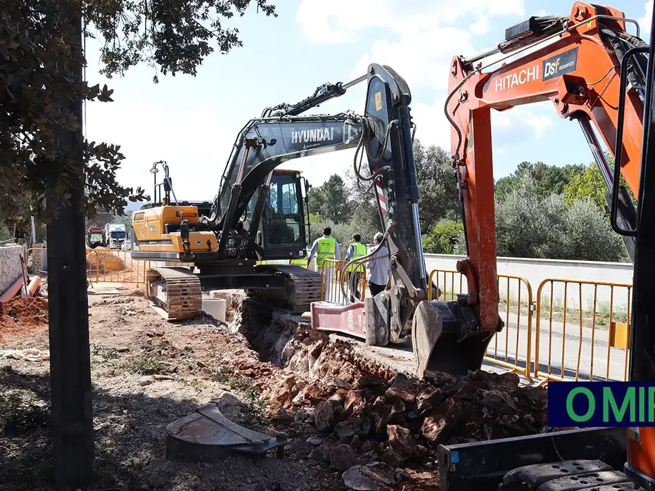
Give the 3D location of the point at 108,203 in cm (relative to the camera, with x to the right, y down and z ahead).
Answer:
(-138, -27, 394)

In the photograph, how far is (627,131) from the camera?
375cm

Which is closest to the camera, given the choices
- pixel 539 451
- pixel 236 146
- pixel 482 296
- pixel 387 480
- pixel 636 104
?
pixel 539 451

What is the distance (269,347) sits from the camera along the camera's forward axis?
11.5m

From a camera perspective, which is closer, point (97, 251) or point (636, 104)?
point (636, 104)

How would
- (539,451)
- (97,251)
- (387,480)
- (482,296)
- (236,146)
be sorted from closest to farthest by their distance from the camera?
(539,451), (387,480), (482,296), (236,146), (97,251)

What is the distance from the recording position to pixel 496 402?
16.9 ft

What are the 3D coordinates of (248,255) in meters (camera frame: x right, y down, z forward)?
(-1.59, 0.21, 12.49)

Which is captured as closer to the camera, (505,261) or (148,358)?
(148,358)

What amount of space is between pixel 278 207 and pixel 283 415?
272 inches

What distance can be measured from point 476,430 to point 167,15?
6689 millimetres

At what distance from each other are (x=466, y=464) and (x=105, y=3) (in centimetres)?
431

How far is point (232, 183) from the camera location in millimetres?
11905

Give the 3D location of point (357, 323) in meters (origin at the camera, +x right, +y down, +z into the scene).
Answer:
(0.41, 1.07, 8.28)

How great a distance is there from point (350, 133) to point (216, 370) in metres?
3.78

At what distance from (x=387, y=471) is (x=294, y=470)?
75cm

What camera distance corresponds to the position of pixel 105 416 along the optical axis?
5774 mm

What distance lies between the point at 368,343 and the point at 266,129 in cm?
472

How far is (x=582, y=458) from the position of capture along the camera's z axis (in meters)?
3.10

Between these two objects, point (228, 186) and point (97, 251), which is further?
point (97, 251)

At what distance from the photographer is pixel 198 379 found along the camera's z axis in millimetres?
7708

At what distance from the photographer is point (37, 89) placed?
3105mm

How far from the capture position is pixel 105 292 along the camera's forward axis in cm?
1668
